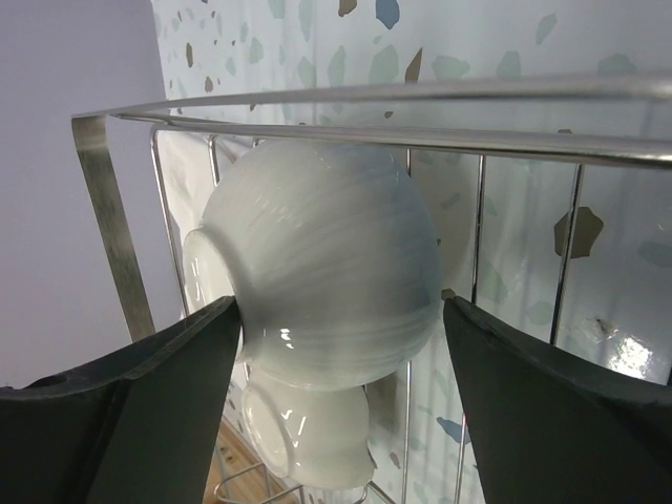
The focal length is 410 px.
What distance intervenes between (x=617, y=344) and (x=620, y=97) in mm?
78

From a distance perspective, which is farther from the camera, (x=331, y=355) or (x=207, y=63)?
(x=207, y=63)

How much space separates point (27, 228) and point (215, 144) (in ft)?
0.78

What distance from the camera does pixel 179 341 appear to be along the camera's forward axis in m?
0.10

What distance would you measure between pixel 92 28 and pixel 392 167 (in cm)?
37.4

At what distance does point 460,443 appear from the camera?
0.687 ft

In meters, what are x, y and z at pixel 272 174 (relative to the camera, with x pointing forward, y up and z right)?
(0.143, 0.029, -0.025)

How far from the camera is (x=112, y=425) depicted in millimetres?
73

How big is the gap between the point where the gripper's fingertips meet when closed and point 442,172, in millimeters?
72

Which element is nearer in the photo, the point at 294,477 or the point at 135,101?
the point at 294,477

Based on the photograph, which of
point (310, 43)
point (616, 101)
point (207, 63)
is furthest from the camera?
point (207, 63)

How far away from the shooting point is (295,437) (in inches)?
8.09

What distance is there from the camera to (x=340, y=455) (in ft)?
0.68

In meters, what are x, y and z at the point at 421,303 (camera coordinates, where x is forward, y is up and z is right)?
(0.146, -0.016, 0.027)

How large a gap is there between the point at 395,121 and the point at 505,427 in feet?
0.44

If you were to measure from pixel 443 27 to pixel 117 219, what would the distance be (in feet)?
0.57

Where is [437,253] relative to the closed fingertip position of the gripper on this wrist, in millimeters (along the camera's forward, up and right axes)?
(6, 20, 36)

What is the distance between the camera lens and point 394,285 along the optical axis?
13.8 centimetres

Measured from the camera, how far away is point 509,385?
0.09 meters

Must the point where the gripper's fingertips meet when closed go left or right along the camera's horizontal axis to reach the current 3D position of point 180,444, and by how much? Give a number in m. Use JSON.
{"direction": "left", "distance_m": 0.039}

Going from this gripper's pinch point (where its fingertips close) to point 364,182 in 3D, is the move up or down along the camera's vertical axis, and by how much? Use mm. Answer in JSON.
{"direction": "up", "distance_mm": 44}

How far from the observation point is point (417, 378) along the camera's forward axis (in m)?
0.22

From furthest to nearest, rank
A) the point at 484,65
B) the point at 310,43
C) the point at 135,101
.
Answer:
the point at 135,101 > the point at 310,43 > the point at 484,65

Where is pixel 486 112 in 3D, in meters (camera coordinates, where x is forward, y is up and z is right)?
(0.149, 0.053, 0.052)

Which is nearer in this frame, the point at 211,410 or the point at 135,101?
the point at 211,410

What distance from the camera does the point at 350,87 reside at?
199 millimetres

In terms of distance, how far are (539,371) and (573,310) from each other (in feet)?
0.25
